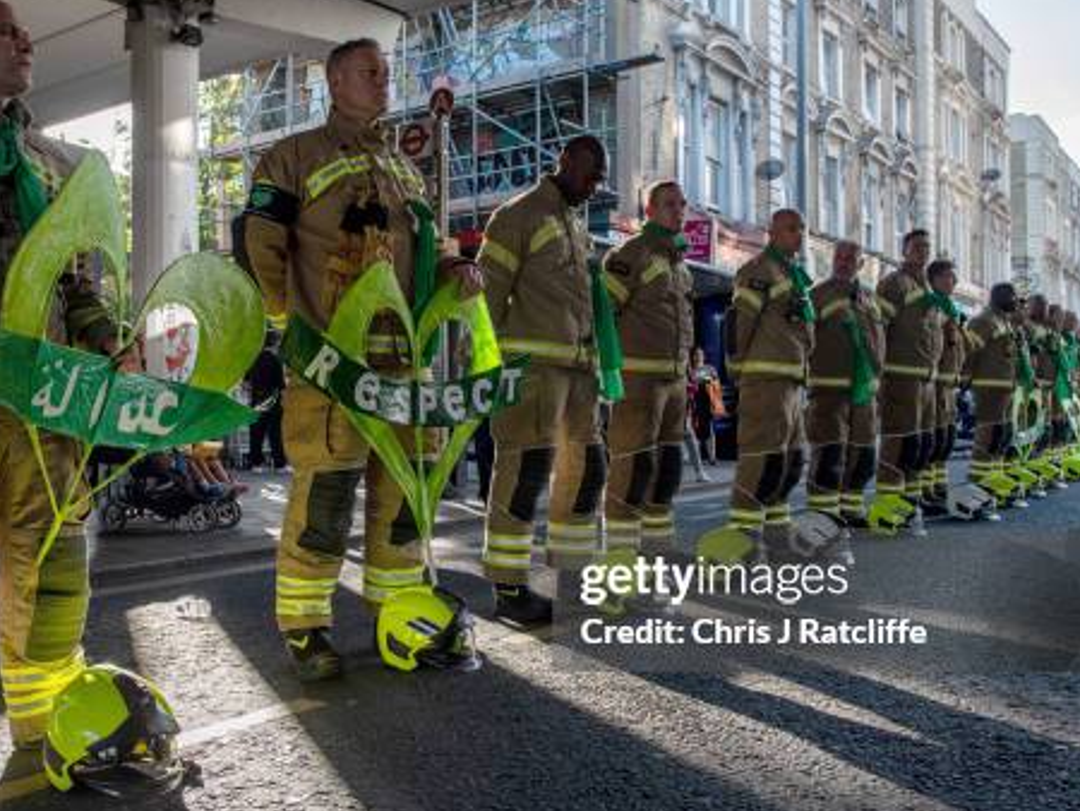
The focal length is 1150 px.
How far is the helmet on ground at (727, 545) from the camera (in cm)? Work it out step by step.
Edges: (696, 545), (758, 545)
True size ≈ 37.9 cm
Size in pixels = 758 − 696 = 62 px
Depth = focal length × true size / size in pixels = 1150 × 37.9 / 62 = 703.0 cm
